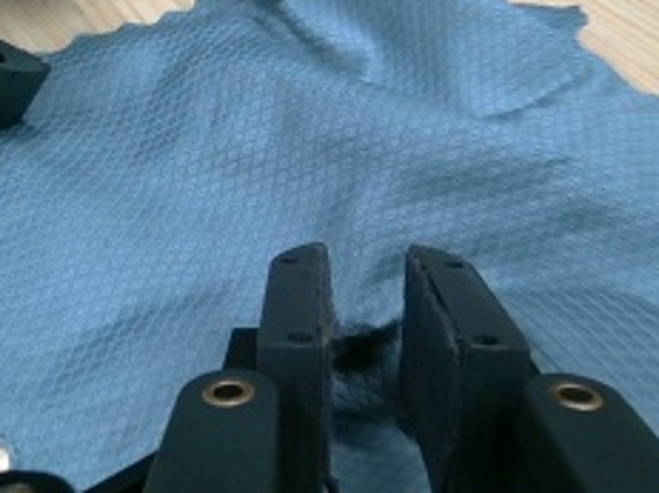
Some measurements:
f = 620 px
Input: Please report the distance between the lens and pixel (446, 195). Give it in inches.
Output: ~5.3 inches
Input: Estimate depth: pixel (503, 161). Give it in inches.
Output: ~5.2 inches
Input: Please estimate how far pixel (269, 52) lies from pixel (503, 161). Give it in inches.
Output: ~2.6 inches
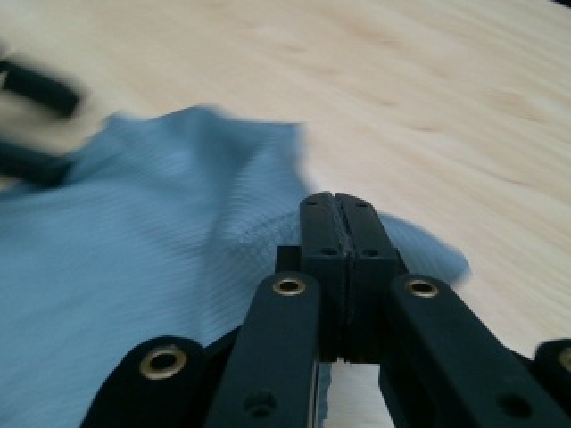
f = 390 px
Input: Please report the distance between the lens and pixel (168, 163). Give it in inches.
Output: ~8.7 inches
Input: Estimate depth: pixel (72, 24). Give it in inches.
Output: ~12.1 inches
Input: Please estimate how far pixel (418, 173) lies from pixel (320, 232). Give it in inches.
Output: ~6.2 inches
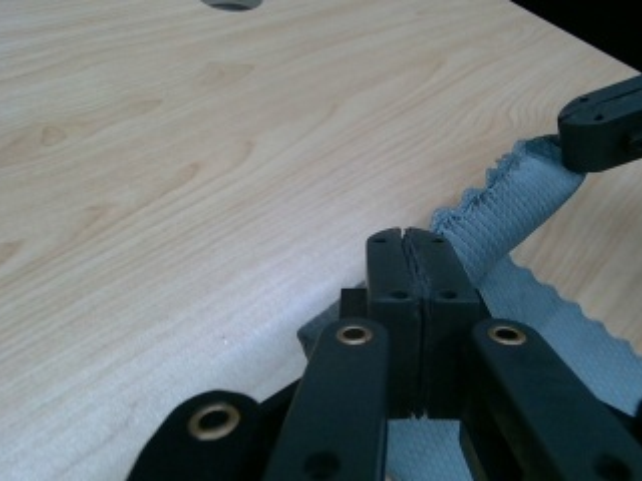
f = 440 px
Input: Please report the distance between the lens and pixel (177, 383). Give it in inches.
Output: ~6.5 inches
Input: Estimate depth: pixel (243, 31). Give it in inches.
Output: ~12.6 inches
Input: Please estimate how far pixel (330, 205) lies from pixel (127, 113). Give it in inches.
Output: ~5.0 inches
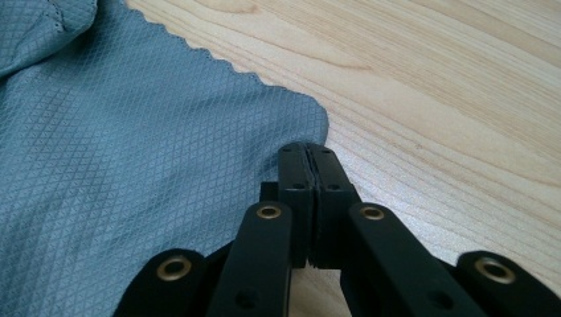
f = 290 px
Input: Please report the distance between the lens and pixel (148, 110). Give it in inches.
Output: ~4.8 inches
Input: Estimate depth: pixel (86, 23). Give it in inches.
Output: ~5.2 inches
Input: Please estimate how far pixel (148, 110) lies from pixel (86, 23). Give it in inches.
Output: ~2.1 inches
